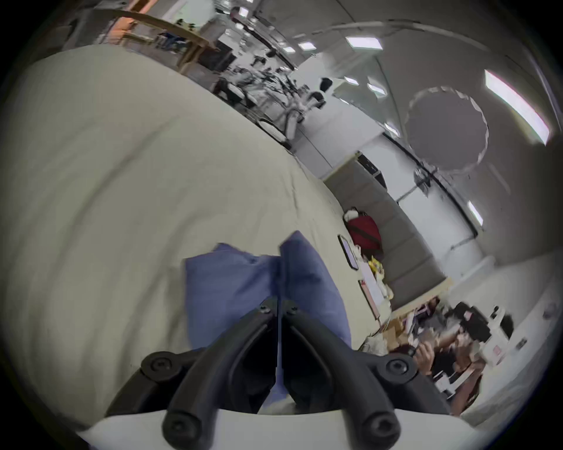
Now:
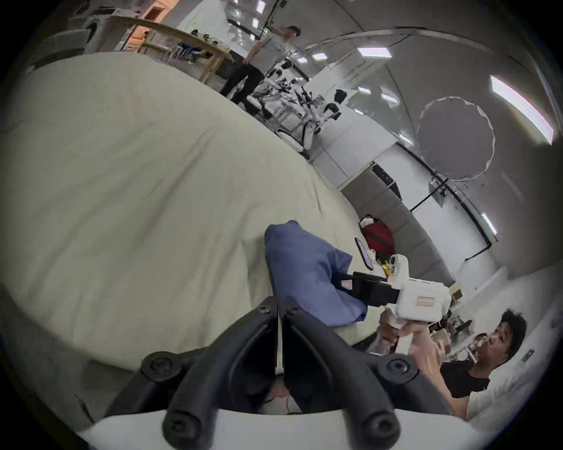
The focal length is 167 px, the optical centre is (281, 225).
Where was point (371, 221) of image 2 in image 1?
[356, 214]
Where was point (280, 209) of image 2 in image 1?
[238, 212]
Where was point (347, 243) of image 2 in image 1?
[326, 241]
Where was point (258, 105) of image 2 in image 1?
[240, 94]
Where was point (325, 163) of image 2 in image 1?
[308, 152]
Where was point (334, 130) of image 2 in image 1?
[318, 119]
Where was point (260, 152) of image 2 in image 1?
[226, 142]
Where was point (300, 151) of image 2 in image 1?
[282, 141]
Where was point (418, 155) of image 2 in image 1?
[405, 146]
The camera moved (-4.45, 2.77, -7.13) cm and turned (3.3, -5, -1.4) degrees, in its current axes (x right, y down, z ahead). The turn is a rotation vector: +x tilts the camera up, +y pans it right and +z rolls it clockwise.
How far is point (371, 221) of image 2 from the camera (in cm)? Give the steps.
In image 1: (356, 214)
Lens distortion: too large to triangulate
Depth by eye ≈ 100.1 cm
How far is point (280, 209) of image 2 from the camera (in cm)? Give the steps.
In image 1: (238, 212)
Lens distortion: small
With the camera's turn undone = (238, 212) rotated by (-3.3, 5, 1.4) degrees = (254, 221)
Parallax in x = 254 - 280 = -26 px
Pixels from centre = 254 - 281 = -27 px
Depth = (focal length · move right - pixels from centre · move ahead) / parallax = (167 · (-4.45) - (-27) · (-7.13)) / (-26) = (-743.15 - 192.51) / (-26) = -935.66 / (-26) = 36.0 cm
